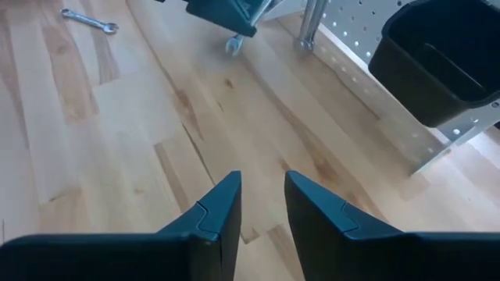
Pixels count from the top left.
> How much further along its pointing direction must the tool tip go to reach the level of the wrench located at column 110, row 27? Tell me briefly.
Around 35.6cm forward.
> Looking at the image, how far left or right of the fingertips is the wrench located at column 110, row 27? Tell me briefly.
23.9cm to the left, roughly.
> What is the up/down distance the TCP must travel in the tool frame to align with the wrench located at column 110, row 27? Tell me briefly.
Roughly 8.0cm up.
